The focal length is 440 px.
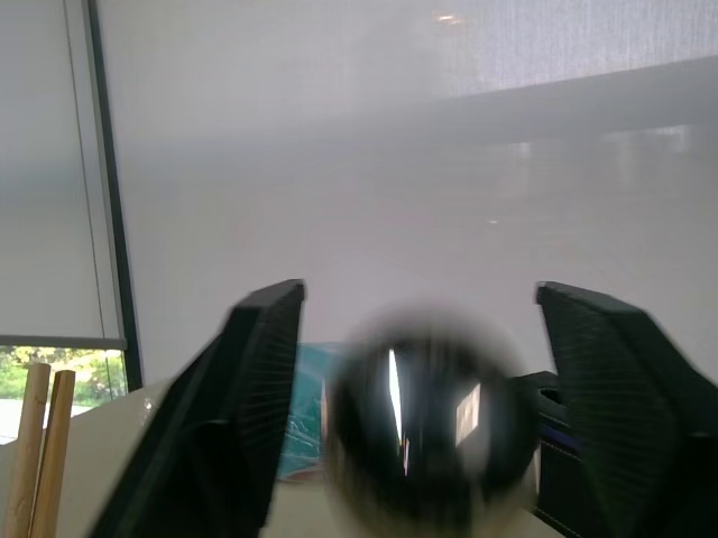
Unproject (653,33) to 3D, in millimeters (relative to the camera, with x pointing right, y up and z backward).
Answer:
(359, 284, -522)

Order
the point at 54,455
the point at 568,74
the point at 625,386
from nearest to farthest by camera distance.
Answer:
the point at 625,386 → the point at 54,455 → the point at 568,74

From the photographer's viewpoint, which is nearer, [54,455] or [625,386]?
[625,386]

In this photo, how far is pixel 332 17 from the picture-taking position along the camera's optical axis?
70.3cm

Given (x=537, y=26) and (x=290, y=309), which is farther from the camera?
(x=537, y=26)

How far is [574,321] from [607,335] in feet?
0.038

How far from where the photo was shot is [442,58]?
63.7 cm

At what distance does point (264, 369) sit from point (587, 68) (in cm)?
64.0

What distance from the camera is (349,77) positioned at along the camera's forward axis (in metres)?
0.707

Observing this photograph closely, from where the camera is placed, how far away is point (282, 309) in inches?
3.36

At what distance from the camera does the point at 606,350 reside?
0.244 feet

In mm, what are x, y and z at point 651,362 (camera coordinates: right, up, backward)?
(45, -14, -67)

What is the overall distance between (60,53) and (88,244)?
0.418 meters

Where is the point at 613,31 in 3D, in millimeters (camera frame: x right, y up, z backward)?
(321, 295, -540)

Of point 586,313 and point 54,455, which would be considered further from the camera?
point 54,455

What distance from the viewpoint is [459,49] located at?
2.046ft

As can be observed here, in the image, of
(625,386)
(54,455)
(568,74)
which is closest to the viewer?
(625,386)

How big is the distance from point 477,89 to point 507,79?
42 millimetres

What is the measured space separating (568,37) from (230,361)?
0.654 meters

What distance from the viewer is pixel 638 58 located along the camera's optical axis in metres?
0.534

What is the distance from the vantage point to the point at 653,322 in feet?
0.241

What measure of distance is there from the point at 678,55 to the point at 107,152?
3.314 feet

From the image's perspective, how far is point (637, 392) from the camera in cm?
6.6
